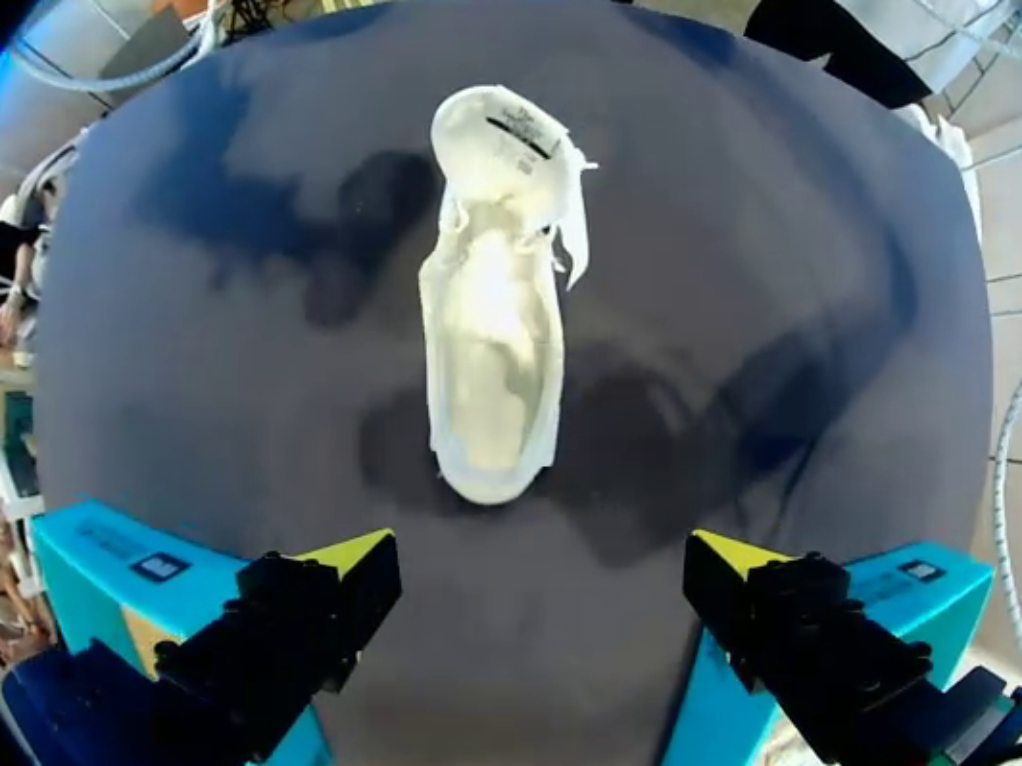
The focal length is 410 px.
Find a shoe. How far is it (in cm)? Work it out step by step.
Location: (492, 317)
Endpoints: (420, 289), (558, 300)
Span in pixels = √((558 - 420)² + (300 - 289)²) = 138 px
Actual span ≈ 7.2 cm
Depth = focal length · actual span / span in pixels = 410 · 7.2 / 138 = 21.4 cm
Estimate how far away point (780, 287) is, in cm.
32.3
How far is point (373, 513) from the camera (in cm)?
29.9
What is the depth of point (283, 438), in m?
0.294
